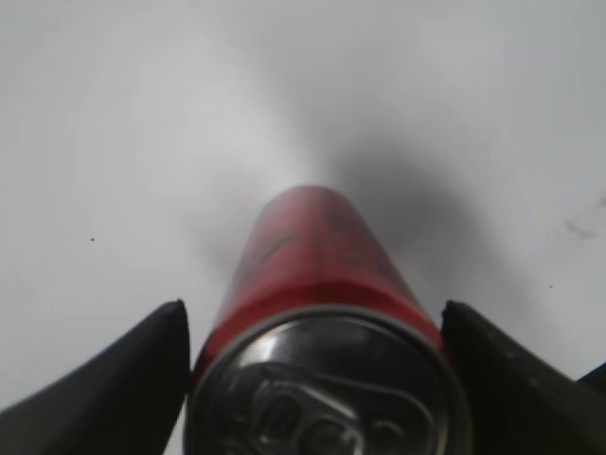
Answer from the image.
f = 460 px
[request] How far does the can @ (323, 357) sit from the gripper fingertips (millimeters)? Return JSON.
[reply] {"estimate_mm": 34}
